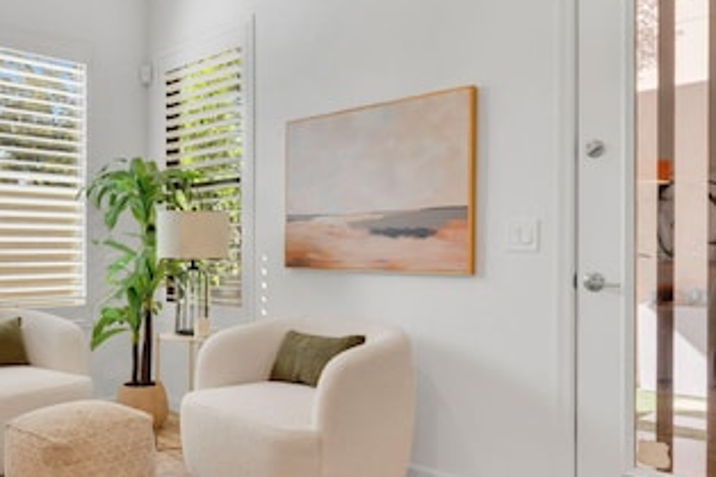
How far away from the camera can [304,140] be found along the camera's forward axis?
3686 mm

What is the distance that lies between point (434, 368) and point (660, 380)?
35.0 inches

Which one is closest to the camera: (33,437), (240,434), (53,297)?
(33,437)

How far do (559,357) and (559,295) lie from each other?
24 centimetres

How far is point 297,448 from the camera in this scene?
2.46m

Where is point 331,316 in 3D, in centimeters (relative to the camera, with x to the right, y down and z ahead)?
(-15, 40, 347)

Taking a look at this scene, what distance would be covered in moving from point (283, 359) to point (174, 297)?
153 cm

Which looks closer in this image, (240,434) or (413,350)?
(240,434)

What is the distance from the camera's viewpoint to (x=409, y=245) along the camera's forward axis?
3297 millimetres

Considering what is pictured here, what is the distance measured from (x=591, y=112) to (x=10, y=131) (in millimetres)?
3165

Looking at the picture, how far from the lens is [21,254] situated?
154 inches

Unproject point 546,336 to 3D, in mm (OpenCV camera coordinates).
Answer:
(715, 398, 2906)

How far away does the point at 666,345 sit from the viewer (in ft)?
8.95

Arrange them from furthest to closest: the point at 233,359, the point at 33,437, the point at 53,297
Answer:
the point at 53,297 > the point at 233,359 > the point at 33,437

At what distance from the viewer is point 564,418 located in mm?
2848

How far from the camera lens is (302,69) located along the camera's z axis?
3.75m

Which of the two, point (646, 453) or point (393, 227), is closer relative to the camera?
point (646, 453)

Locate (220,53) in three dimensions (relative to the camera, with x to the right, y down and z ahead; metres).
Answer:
(-0.87, -1.14, 4.19)

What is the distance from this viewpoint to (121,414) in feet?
7.95

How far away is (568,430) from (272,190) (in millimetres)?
1946

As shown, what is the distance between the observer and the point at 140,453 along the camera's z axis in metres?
2.37

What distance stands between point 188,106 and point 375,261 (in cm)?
184

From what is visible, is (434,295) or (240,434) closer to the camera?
(240,434)
